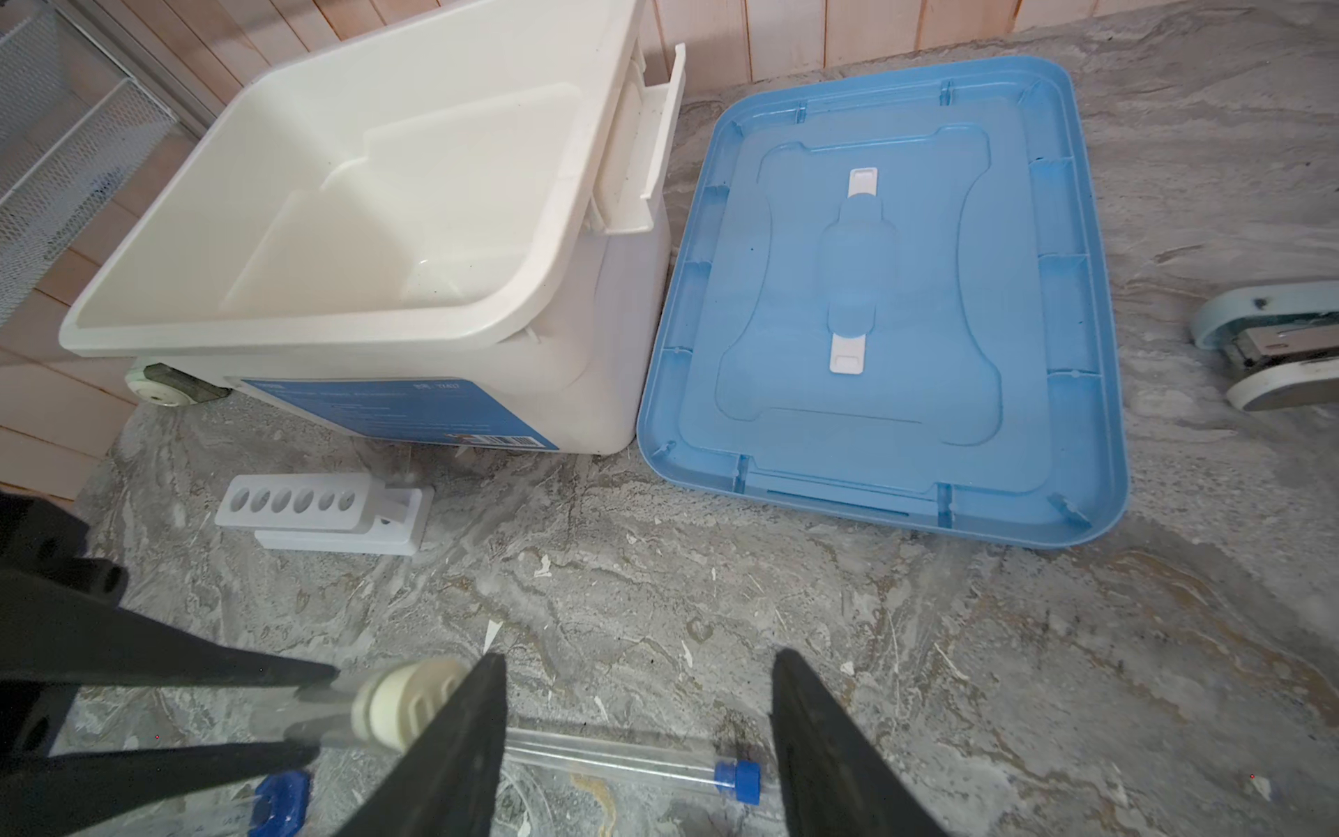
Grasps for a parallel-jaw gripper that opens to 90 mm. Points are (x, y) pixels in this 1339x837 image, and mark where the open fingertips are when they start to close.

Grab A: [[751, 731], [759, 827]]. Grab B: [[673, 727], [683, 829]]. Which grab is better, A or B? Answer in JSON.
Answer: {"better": "A", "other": "misses"}

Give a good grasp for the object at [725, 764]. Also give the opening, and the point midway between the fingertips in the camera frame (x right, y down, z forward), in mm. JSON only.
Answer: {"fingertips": [[730, 729], [734, 831]], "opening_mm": 38, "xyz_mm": [46, 165, 222]}

